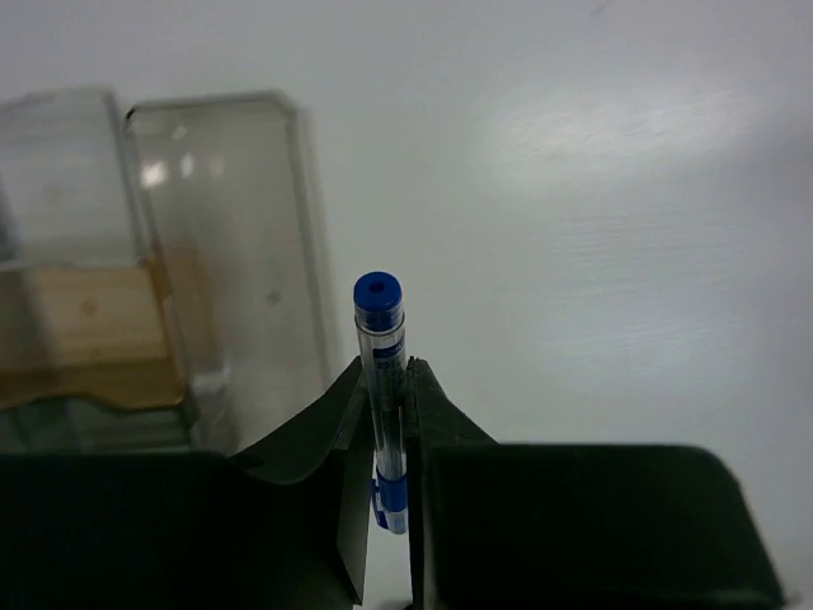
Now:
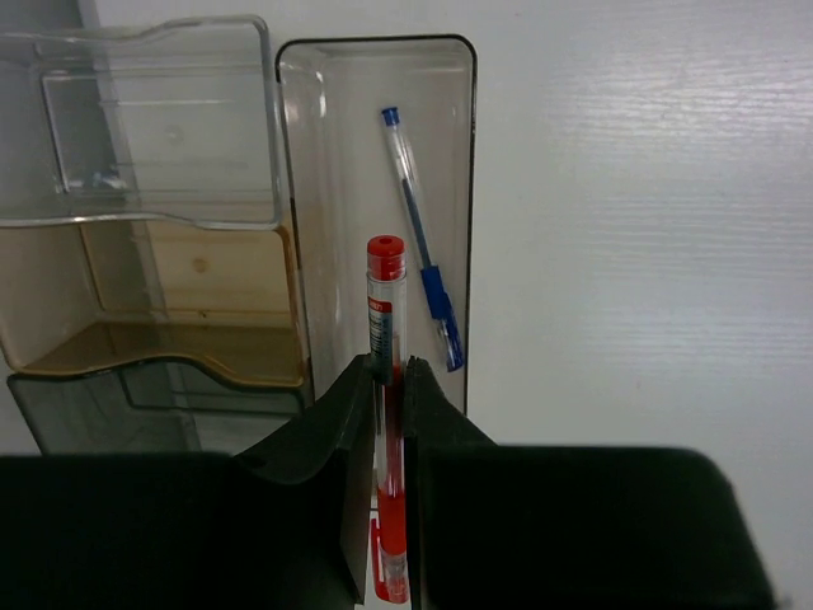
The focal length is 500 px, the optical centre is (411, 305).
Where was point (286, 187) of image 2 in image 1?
[146, 226]
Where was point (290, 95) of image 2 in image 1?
[145, 150]
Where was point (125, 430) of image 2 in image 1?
hidden
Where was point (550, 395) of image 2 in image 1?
hidden
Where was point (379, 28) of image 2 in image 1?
[226, 90]
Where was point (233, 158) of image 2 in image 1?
[110, 208]
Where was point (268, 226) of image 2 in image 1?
[133, 262]
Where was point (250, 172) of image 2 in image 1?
[128, 219]
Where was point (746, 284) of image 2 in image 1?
[564, 275]
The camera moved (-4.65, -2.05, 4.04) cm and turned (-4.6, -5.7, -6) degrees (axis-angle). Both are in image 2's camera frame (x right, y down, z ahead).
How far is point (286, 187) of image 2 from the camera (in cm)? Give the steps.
Match in image 1: (146, 226)
Lens distortion: small
Corrected for the turn = (146, 226) rotated by (4.6, 5.7, 6) degrees = (214, 165)
Parallax in x = 214 − 286 = -72 px
Pixels from centre = 214 − 411 = -197 px
Depth = (focal length × move right − pixels from centre × move ahead) ÷ parallax = (500 × (-4.65) − (-197) × 4.04) ÷ (-72) = (-2325 − (-795.88)) ÷ (-72) = -1529.12 ÷ (-72) = 21.2 cm
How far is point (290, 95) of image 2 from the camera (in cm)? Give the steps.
Match in image 1: (145, 150)
Lens distortion: small
Corrected for the turn = (145, 150) rotated by (4.6, 5.7, 6) degrees = (218, 89)
Parallax in x = 218 − 290 = -72 px
Pixels from centre = 218 − 411 = -193 px
Depth = (focal length × move right − pixels from centre × move ahead) ÷ parallax = (500 × (-4.65) − (-193) × 4.04) ÷ (-72) = (-2325 − (-779.72)) ÷ (-72) = -1545.28 ÷ (-72) = 21.5 cm
